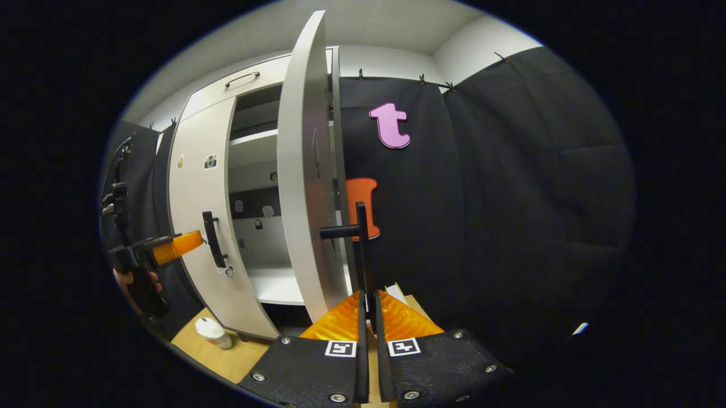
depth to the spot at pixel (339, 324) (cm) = 8.5
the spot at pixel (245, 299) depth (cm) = 33.9
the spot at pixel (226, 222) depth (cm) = 31.0
